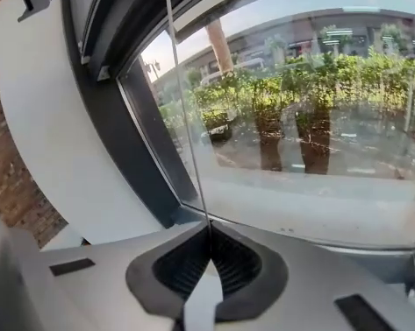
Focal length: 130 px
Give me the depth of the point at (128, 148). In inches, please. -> The point at (128, 148) sits about 16.1 in away.
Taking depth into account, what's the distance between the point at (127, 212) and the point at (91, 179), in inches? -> 7.1 in
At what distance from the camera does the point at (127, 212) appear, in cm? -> It's 45.8 cm away.
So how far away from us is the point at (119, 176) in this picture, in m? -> Its depth is about 0.419 m.
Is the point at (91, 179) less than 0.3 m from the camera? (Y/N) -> N
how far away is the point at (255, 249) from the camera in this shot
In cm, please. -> Depth: 6.7 cm.
